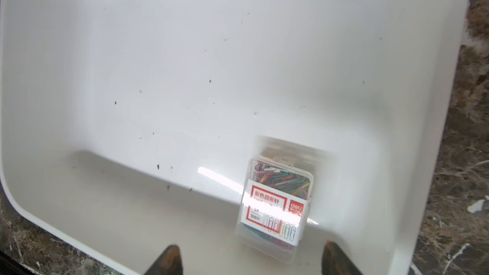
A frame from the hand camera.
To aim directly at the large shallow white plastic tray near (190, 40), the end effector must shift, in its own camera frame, up.
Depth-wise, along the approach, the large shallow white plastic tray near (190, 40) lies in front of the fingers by 7 inches.
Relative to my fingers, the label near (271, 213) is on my right.
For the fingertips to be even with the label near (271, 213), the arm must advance 3 inches.
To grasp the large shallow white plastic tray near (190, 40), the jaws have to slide left.
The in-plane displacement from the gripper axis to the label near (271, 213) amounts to 1 inch right and 2 inches down.
